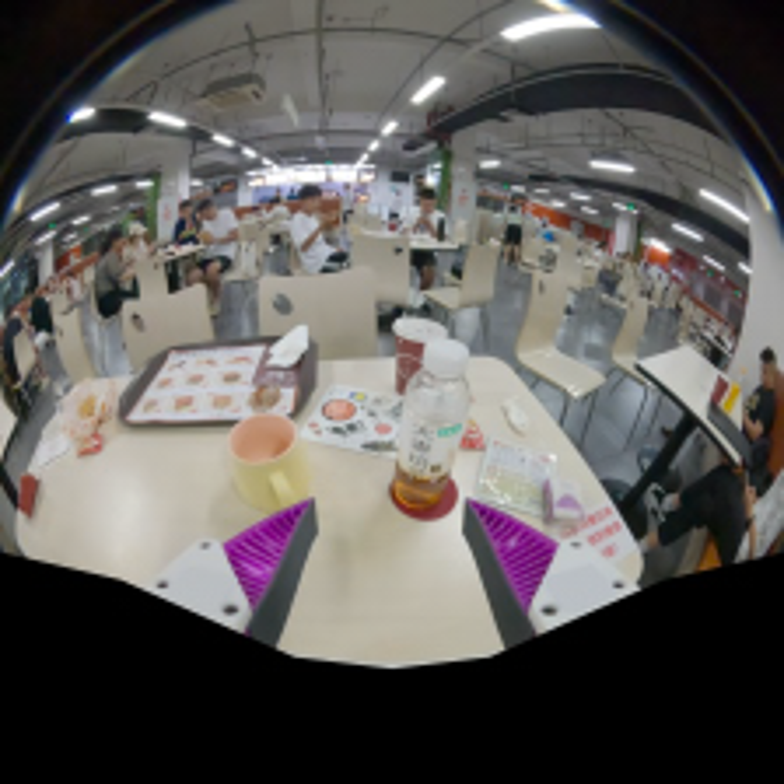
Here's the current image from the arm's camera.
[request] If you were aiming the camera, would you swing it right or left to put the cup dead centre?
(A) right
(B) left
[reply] B
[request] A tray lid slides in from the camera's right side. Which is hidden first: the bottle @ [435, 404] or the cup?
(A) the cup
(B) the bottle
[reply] B
